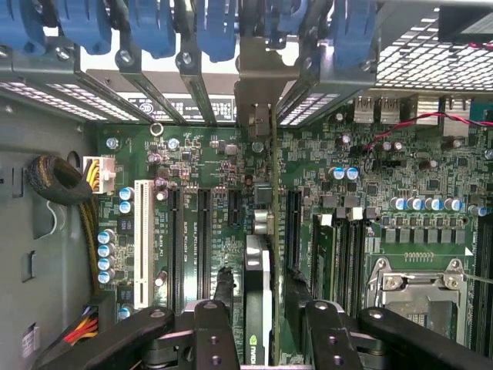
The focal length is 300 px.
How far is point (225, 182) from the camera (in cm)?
21.3
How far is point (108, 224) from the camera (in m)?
0.21
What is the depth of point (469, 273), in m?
0.22
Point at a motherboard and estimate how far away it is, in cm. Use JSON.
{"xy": [377, 223], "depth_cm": 21.8}
